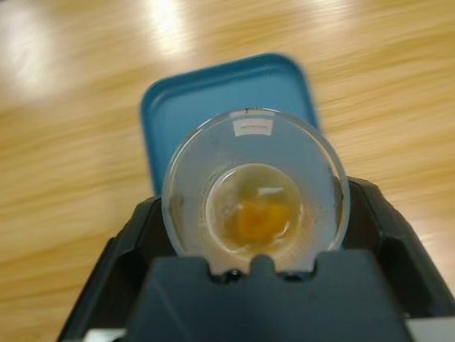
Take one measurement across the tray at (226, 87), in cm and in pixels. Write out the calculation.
Actual span ≈ 17.2 cm
Edge pixels: (145, 143), (304, 76)
Span in the image = sqrt((304 - 145)^2 + (143 - 76)^2) = 173 px
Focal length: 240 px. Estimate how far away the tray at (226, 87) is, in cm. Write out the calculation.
Depth = focal length * actual span / span in the image = 240 * 17.2 / 173 = 23.9 cm
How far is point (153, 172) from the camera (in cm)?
24.2
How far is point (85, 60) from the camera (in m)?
0.266
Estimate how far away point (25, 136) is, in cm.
26.5
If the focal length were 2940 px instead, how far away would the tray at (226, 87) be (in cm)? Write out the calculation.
Depth = focal length * actual span / span in the image = 2940 * 17.2 / 173 = 292.3 cm
